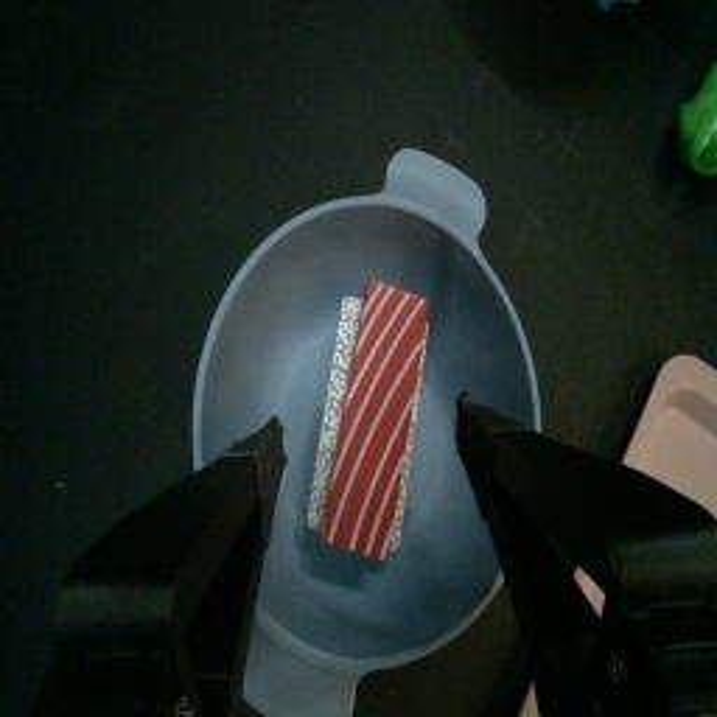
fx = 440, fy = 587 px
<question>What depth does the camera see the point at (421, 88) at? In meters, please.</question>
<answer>Depth: 0.22 m.</answer>
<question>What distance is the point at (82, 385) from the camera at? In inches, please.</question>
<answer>It's 7 in away.</answer>
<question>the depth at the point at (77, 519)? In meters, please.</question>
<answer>Roughly 0.18 m from the viewpoint.</answer>
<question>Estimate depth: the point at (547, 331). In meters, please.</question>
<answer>0.21 m from the camera.</answer>
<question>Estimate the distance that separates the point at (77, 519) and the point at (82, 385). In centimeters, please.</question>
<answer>About 4 cm, straight-line.</answer>
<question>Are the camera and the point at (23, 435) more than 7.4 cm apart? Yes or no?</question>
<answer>Yes.</answer>
